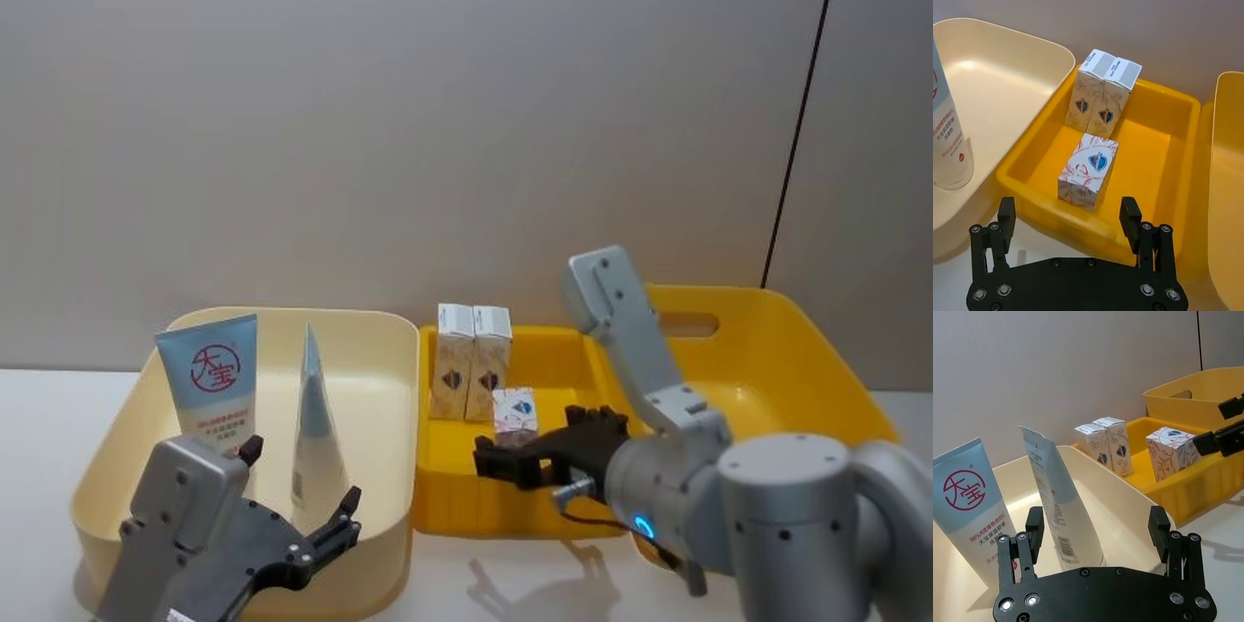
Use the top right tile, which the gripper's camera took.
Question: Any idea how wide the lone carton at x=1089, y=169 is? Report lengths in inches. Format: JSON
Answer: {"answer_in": 1.4}

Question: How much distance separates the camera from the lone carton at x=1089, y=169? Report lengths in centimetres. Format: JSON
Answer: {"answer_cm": 21.7}

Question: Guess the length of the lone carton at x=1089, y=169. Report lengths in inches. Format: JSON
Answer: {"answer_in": 2.6}

